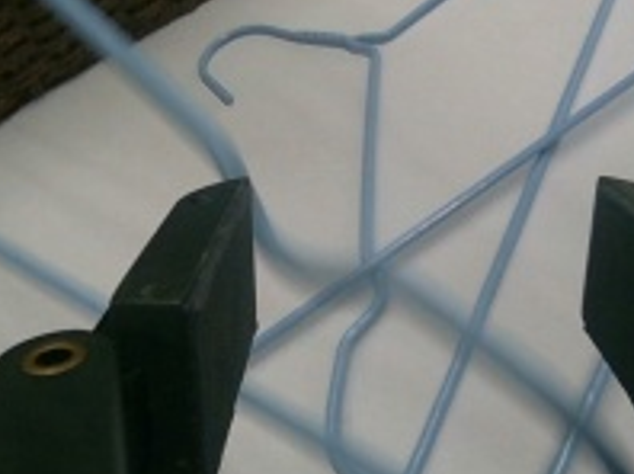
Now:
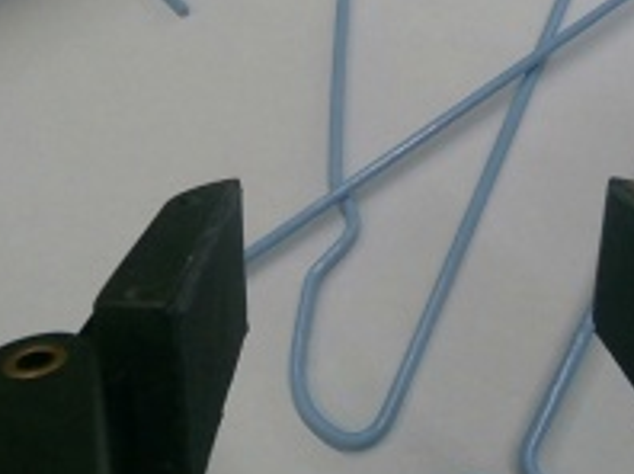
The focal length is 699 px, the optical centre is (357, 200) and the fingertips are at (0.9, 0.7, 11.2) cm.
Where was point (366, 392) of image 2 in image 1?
[395, 446]
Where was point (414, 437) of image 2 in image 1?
out of view
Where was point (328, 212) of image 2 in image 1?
[359, 284]
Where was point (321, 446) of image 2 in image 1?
out of view
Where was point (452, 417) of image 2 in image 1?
[473, 471]
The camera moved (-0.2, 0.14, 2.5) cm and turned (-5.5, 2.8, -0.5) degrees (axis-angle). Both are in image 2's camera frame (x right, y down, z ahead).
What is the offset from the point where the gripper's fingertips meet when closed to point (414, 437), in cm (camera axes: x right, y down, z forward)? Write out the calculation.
Match in image 1: out of view, so can't triangulate
Depth by eye ≈ 18.8 cm
Right of the camera = (x - centre x) · depth / focal length = (414 - 357) · 18.8 / 699 = 1.5 cm
Down from the camera = (y - centre y) · depth / focal length = (437 - 200) · 18.8 / 699 = 6.4 cm
Offset = (right, down, depth) - fingertips = (1.5, 6.4, 18.8) - (0.9, 0.7, 11.2) = (0.6, 5.7, 7.6) cm
Between the fingers? no
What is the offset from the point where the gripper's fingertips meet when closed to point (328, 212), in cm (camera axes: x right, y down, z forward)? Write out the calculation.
Match in image 1: (359, 284)
Lens distortion: small
Without the rotation = (359, 284) rotated by (5.5, -2.8, 0.5) degrees = (324, 216)
Disparity in x = 324 - 328 = -4 px, too small to triangulate
Depth by eye ≈ 23.7 cm
Right of the camera = (x - centre x) · depth / focal length = (328 - 357) · 23.7 / 699 = -1.0 cm
Down from the camera = (y - centre y) · depth / focal length = (212 - 200) · 23.7 / 699 = 0.4 cm
Offset = (right, down, depth) - fingertips = (-1.0, 0.4, 23.7) - (0.9, 0.7, 11.2) = (-1.9, -0.3, 12.5) cm
Between the fingers? no
